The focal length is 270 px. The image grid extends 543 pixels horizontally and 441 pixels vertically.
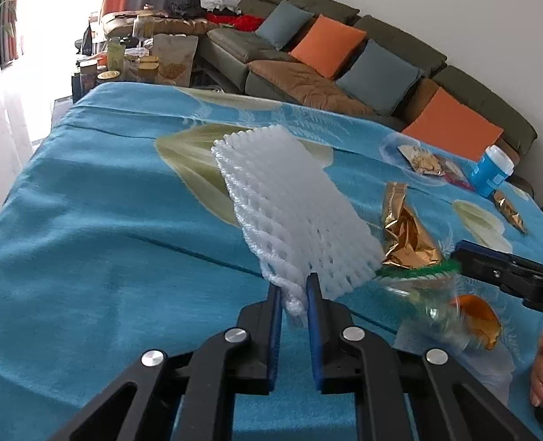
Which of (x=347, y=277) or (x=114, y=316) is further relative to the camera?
(x=347, y=277)

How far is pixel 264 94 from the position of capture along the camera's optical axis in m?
1.31

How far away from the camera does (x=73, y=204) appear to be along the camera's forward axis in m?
0.12

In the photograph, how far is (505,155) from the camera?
280mm

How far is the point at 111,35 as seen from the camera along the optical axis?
123.2cm

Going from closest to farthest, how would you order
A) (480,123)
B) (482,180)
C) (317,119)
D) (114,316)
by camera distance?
(114,316)
(317,119)
(482,180)
(480,123)

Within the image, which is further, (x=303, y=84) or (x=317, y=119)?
(x=303, y=84)

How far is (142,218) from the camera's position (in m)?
0.13

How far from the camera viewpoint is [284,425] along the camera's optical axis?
88 millimetres

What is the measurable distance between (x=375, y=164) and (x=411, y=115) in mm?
1214

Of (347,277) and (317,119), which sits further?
(317,119)

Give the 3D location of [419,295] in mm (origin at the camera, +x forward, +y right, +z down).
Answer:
(142, 89, 46)

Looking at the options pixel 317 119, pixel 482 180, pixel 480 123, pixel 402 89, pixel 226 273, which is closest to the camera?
pixel 226 273

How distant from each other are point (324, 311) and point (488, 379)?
15.6 centimetres

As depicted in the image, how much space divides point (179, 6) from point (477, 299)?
2.52m

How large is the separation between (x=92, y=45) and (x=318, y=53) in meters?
1.26

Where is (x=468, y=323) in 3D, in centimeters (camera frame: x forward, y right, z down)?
(13.8, 13.1, 7.2)

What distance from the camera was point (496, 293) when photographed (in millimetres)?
175

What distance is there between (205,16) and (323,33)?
110.0cm

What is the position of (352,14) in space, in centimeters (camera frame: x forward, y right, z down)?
(136.8, 51.2, -137.5)

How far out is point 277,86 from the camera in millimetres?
1215

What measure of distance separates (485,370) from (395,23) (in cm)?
194.1

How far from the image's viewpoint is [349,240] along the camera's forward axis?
0.472ft
